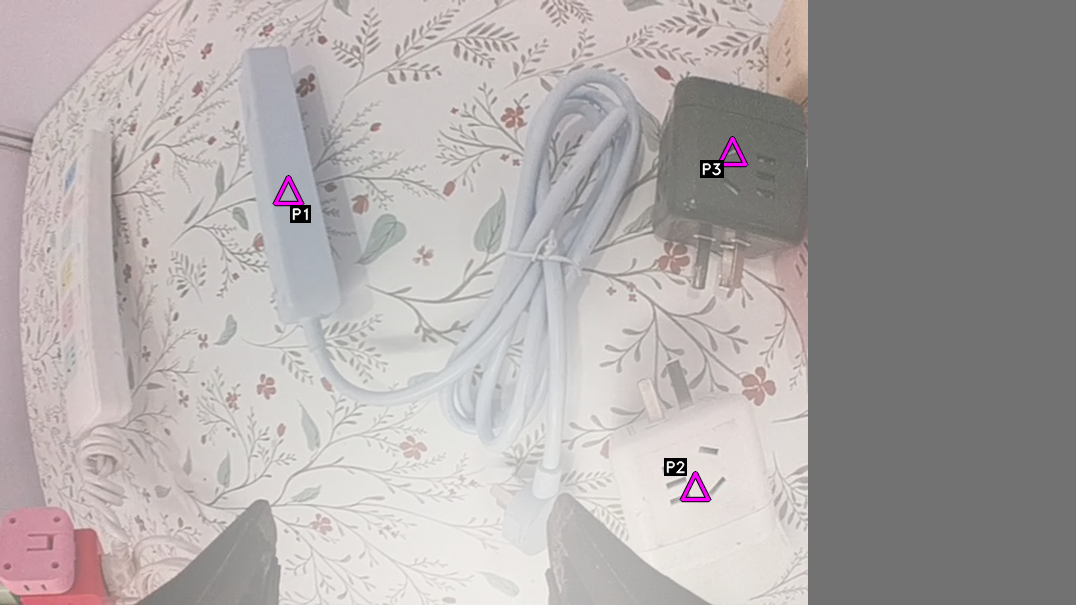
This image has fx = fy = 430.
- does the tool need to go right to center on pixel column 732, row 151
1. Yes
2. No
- 1
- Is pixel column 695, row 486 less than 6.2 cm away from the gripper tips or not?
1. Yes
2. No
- 2
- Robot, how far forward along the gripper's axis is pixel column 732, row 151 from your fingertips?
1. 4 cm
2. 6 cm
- 2
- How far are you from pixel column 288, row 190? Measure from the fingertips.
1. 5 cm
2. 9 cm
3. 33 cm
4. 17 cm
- 4
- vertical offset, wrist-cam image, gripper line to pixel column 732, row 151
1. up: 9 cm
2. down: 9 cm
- 1
